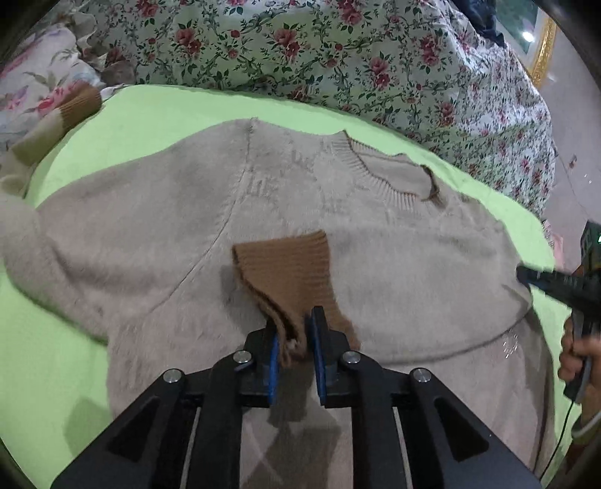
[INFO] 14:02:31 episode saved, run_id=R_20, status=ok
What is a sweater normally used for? Keeping the upper body warm
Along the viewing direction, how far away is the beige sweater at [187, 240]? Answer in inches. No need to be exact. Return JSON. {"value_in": 6}
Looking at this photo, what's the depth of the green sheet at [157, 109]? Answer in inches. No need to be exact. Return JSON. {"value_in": 9}
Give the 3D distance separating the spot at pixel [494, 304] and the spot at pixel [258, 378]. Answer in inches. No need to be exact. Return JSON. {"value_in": 11}
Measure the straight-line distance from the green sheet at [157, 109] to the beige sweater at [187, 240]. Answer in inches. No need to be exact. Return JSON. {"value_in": 9}
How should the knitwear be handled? Grip it gently and move it slowly so the knit doesn't stretch or snag.
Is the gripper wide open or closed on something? Mostly closed, pinching the cuff
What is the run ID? The run ID is R_20.
